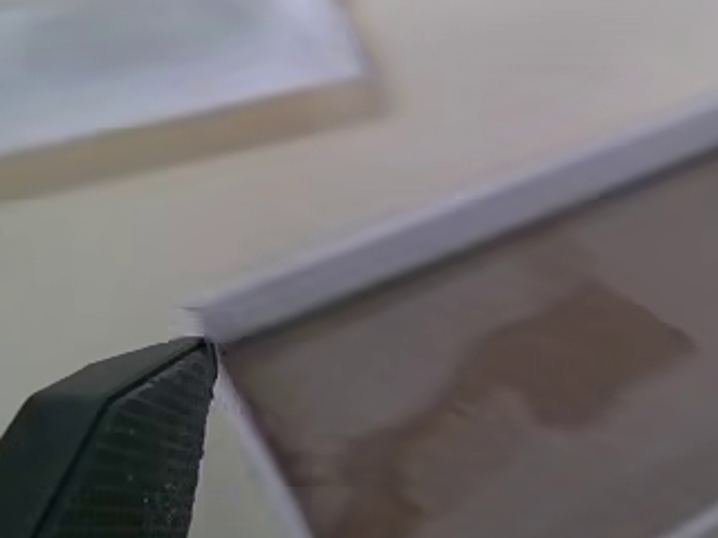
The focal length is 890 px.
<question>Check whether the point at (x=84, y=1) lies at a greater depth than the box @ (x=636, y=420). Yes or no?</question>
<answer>Yes.</answer>
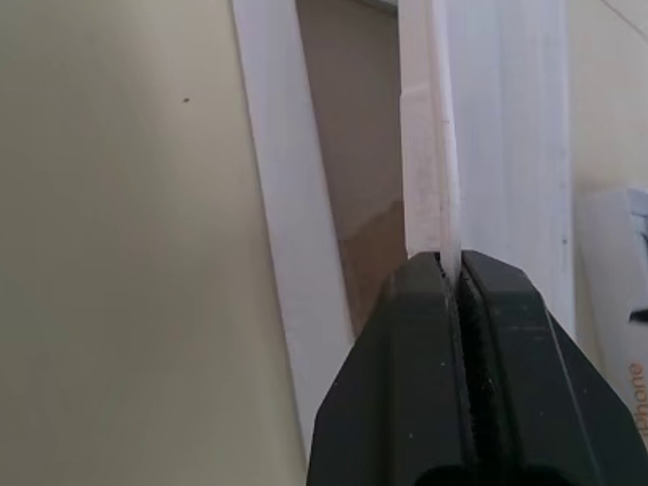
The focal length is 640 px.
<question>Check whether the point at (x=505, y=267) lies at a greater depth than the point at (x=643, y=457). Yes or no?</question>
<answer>Yes.</answer>
